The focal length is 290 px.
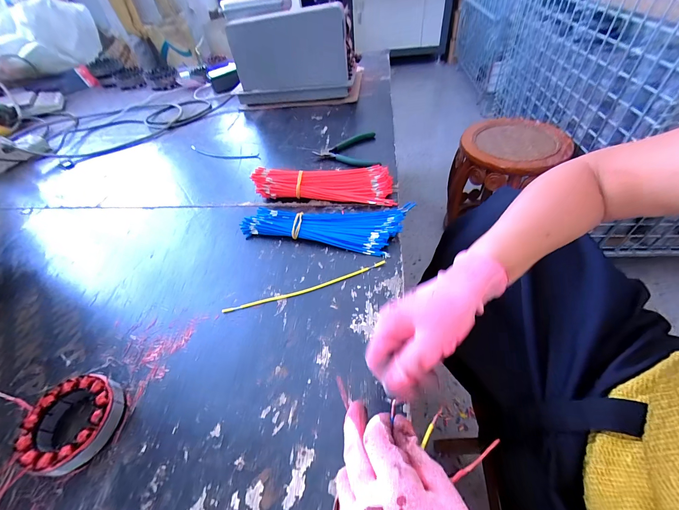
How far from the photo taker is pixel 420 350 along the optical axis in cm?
23.5

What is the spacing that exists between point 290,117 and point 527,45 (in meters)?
1.011

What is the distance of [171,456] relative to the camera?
0.284m

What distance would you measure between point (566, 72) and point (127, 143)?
133.3cm

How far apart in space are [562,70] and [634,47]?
0.247 metres

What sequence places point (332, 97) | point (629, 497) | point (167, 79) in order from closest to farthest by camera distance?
point (629, 497) → point (332, 97) → point (167, 79)

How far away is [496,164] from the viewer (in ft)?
2.760

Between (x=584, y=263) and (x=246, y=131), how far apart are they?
0.760 m

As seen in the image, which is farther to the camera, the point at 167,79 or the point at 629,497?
the point at 167,79

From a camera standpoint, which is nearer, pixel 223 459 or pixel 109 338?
pixel 223 459

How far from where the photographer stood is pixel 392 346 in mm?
249

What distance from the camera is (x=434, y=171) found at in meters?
1.441

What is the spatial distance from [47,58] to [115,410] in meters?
1.502

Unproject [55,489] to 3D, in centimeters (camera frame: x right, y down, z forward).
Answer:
(-27.1, 22.4, 27.6)

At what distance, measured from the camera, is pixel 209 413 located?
305 millimetres

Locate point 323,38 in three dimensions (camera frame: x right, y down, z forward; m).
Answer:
(-0.044, -0.595, 0.797)

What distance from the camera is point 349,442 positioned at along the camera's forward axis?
0.219 metres

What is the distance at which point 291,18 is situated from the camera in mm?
715

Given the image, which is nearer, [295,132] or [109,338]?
[109,338]

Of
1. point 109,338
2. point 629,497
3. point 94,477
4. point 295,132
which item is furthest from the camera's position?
point 295,132

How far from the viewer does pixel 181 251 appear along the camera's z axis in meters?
0.479

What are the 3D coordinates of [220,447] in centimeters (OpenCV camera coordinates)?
(-11.6, 18.9, 28.4)

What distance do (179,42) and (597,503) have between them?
263.1 cm
